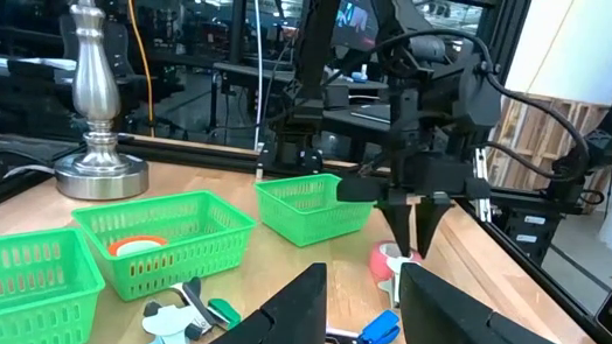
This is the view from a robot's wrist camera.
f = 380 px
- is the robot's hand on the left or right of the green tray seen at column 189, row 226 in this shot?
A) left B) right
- B)
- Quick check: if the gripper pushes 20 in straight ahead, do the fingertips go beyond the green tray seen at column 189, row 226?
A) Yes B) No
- A)
